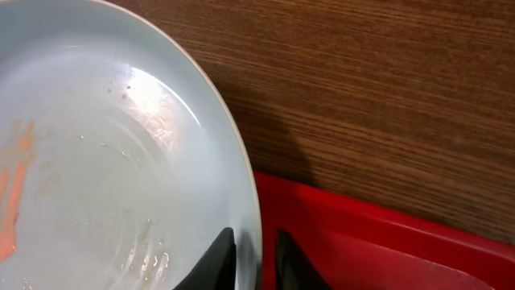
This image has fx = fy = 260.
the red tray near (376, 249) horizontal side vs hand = right
